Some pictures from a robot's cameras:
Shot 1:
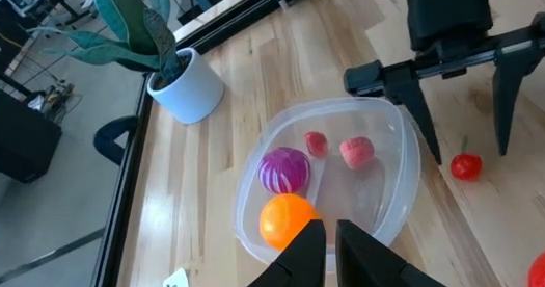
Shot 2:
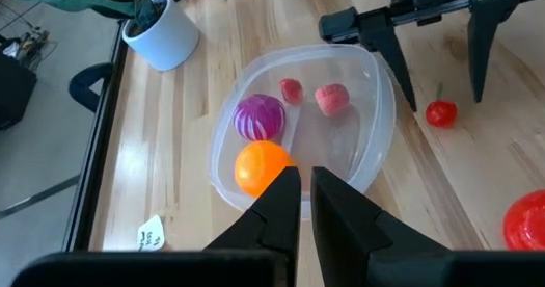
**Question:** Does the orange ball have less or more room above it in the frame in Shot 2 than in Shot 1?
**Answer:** less

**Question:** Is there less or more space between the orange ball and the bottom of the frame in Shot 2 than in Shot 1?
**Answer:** more

